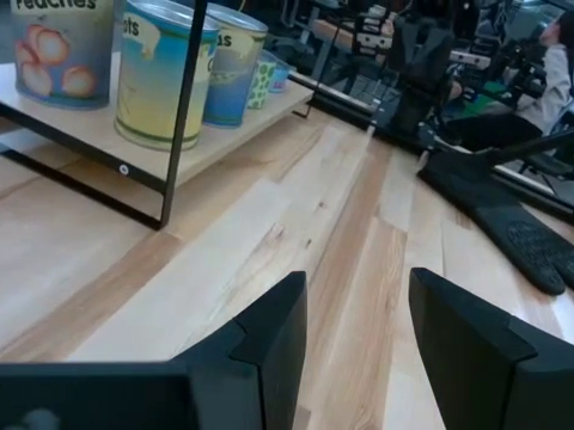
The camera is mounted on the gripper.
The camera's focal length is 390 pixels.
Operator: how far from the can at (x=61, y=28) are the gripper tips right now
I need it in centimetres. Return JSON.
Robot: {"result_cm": 30.5}
